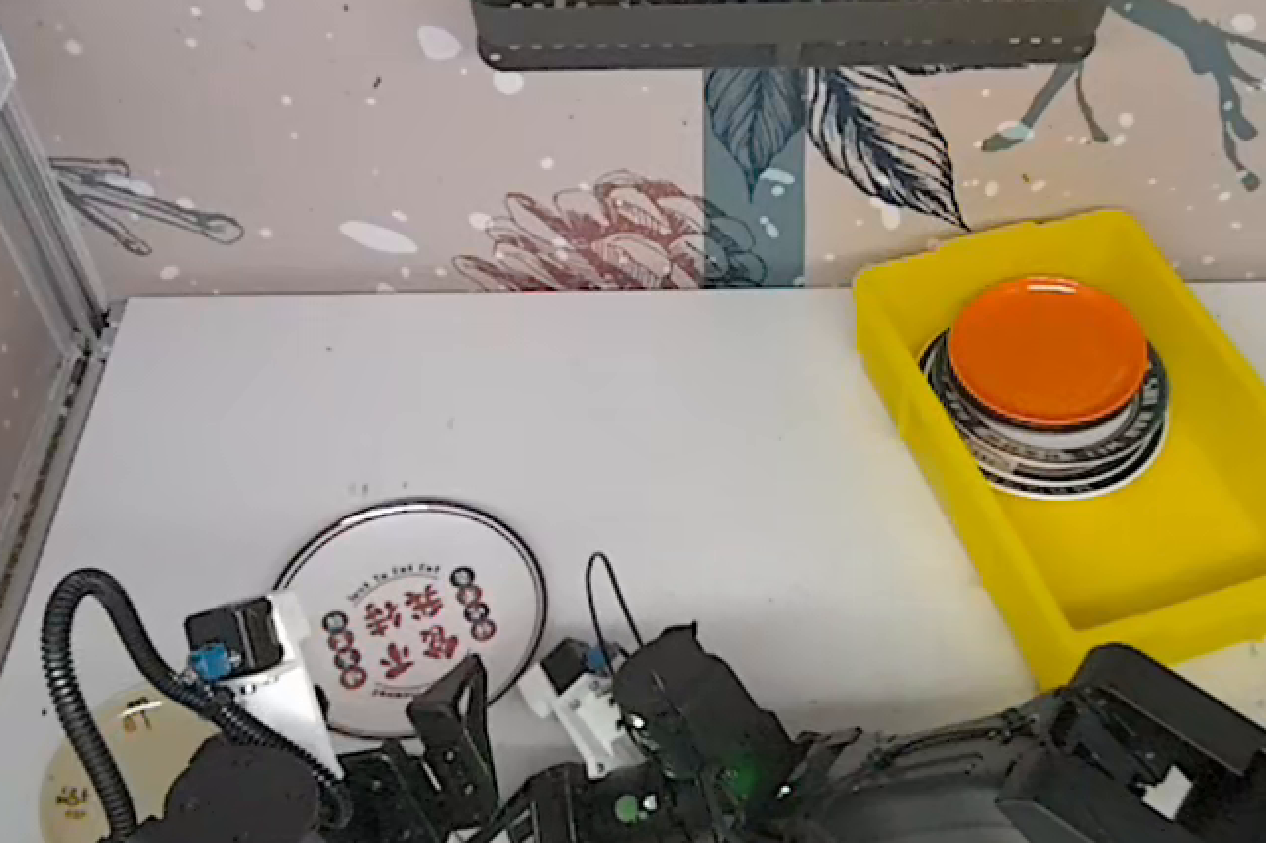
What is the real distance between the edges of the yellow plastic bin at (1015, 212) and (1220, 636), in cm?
40.6
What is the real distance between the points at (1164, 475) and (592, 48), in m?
0.540
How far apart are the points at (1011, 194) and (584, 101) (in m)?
0.372
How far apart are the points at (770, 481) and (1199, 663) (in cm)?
33.9
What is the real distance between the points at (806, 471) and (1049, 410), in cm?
19.2
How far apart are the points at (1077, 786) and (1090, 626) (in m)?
0.363
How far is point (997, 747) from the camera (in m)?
0.628
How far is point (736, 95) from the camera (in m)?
1.153
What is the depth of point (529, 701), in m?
0.905
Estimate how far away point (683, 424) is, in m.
1.166
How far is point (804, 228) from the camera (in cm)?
125.2
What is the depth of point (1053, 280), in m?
1.171
